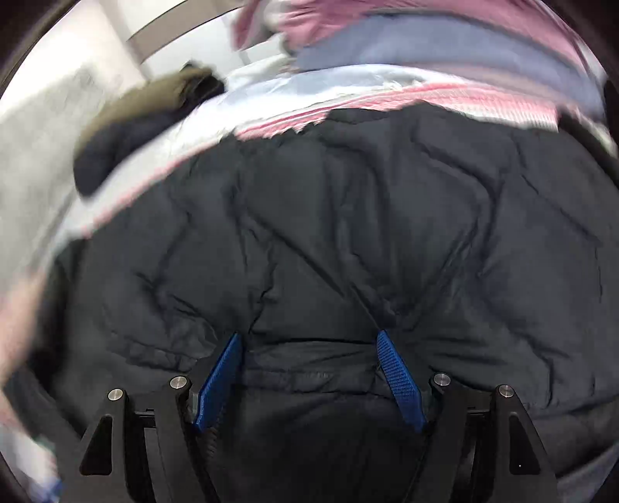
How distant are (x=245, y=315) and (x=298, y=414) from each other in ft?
0.196

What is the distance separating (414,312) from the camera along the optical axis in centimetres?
10.5

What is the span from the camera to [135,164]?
381 millimetres

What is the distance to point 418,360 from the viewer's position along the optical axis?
8.1 centimetres

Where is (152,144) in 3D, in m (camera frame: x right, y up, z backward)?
(-0.379, 0.302, -0.414)

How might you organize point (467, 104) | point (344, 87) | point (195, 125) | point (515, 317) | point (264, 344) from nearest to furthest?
point (515, 317) < point (264, 344) < point (467, 104) < point (344, 87) < point (195, 125)

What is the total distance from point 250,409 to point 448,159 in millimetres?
173

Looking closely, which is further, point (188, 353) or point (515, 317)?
point (188, 353)

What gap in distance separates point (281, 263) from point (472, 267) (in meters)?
0.100

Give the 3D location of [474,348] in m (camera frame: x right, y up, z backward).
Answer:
(0.072, -0.034, -0.084)

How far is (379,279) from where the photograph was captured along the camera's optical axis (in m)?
0.114

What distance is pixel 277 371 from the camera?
0.108m

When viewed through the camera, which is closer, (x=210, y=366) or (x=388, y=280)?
(x=210, y=366)

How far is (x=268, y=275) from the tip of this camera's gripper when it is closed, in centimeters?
4.3

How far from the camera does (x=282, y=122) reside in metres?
0.253

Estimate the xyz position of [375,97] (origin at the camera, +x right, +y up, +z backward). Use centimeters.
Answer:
(8.2, 22.4, -24.1)

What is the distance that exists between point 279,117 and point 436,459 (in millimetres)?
347

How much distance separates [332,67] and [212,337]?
41.2 cm

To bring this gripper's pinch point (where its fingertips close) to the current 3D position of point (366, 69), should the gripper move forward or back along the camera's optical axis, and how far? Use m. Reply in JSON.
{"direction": "forward", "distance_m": 0.131}

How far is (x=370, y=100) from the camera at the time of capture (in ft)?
0.789

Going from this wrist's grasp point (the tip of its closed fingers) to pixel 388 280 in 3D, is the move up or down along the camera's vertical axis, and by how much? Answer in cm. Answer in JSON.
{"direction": "up", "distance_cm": 3.2}

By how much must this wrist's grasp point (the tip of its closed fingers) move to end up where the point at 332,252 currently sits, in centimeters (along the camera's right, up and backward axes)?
(1.0, 4.6, 0.6)

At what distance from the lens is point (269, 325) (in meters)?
0.124

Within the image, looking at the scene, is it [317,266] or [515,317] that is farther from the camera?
[317,266]

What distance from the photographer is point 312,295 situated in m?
0.122

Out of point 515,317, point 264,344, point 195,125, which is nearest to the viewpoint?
point 515,317

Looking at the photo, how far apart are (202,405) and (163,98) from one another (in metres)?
0.693
